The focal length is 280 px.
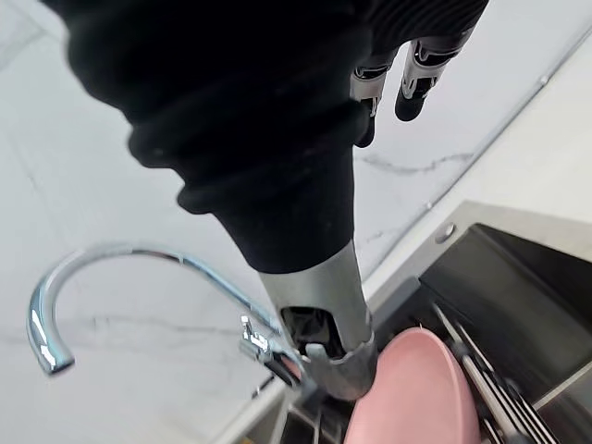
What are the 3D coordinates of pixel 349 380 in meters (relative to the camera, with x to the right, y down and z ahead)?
(0.017, 0.042, 0.079)

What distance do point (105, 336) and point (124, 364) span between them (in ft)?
0.248

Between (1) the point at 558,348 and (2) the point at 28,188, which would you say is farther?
(2) the point at 28,188

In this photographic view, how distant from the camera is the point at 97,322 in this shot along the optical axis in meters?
0.478

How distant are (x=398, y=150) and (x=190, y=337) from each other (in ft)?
1.650

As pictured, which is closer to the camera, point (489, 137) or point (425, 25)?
point (425, 25)

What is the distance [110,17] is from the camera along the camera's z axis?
1.47 inches

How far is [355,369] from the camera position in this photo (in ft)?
0.255

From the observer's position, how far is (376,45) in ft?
0.353

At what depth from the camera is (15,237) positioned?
0.401 metres

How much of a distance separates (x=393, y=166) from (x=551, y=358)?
1.254ft

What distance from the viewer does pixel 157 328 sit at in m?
0.505

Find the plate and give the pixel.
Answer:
(407, 388)

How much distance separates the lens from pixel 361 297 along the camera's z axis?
74 millimetres

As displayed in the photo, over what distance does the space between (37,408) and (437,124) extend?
87.0cm

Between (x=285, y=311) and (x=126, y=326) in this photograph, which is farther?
(x=126, y=326)

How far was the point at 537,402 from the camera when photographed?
0.151 metres

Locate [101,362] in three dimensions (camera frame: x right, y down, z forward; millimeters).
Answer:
(-350, 240, 514)
